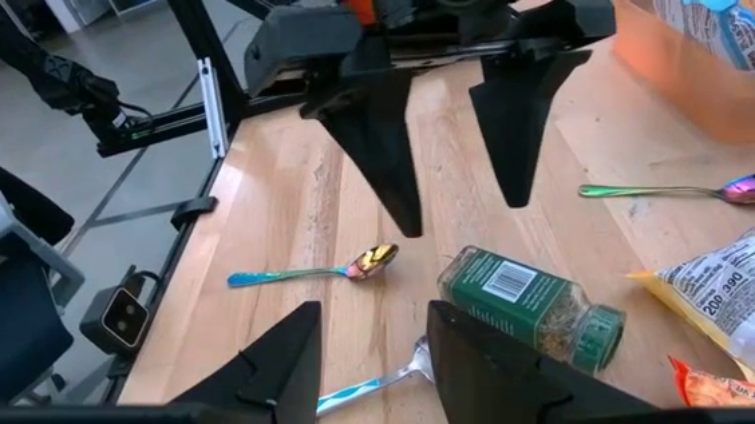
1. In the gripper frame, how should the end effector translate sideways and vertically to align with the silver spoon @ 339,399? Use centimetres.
It's 0.6 centimetres left and 14.5 centimetres down.
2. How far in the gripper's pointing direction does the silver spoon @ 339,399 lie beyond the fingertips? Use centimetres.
Something like 13.9 centimetres.
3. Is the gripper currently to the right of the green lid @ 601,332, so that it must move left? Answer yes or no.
No.
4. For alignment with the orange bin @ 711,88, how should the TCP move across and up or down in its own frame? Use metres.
It's 0.301 metres right and 0.051 metres up in the gripper's frame.
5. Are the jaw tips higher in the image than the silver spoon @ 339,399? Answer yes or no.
Yes.
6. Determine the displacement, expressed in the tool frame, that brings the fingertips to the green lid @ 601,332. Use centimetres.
Measured from the fingertips in gripper coordinates, the green lid @ 601,332 lies 14.0 centimetres right, 7.5 centimetres down and 11.1 centimetres forward.
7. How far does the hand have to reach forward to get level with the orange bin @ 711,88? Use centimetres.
Close to 27.8 centimetres.
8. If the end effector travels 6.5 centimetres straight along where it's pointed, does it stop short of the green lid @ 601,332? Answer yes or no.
Yes.
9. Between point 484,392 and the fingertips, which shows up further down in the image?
In the image, point 484,392 appears further down.
